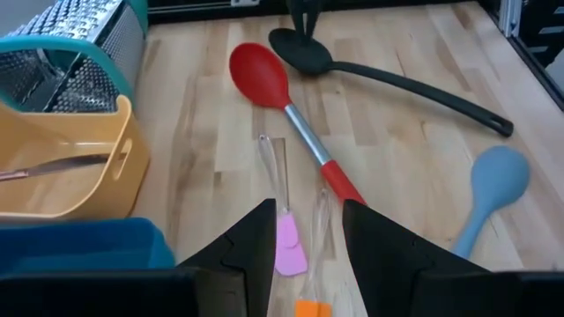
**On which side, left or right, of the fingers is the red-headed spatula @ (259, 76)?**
For the red-headed spatula @ (259, 76), it's left.

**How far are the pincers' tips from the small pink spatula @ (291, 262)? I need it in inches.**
Approximately 7.4 in.

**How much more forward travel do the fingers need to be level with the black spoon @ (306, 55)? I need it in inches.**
Still 13.4 in.

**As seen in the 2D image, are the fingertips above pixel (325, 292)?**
Yes.

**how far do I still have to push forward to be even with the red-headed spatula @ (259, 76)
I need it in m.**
0.312 m along the approach axis.

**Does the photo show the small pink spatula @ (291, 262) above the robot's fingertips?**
No.

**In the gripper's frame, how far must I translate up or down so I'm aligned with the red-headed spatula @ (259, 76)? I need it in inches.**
Go 1.2 in up.

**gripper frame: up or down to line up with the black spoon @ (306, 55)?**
The gripper should go up.

